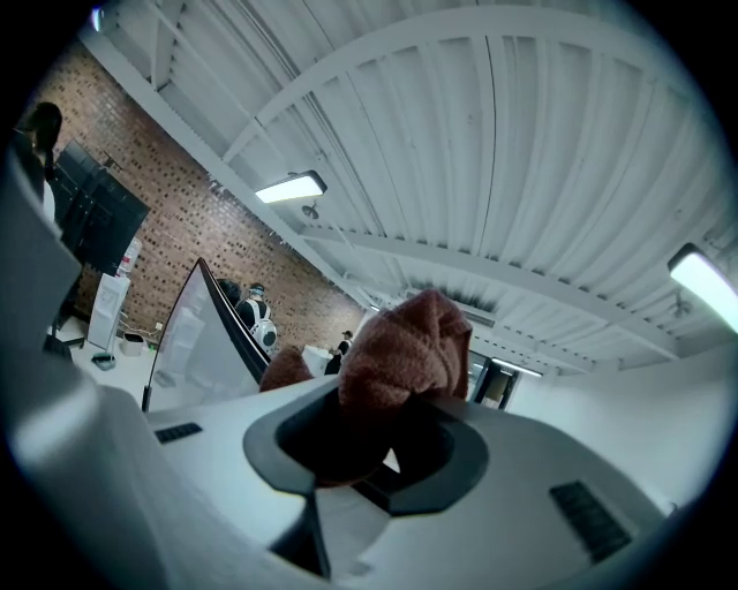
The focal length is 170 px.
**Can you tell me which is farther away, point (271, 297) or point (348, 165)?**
point (271, 297)

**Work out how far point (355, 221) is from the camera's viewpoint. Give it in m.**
2.04 meters

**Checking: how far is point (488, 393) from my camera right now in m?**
3.47 meters

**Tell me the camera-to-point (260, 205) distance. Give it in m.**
2.16 meters

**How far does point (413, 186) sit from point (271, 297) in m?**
2.76 meters

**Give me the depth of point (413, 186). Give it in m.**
1.18 meters

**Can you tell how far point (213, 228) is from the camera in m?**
1.76 meters

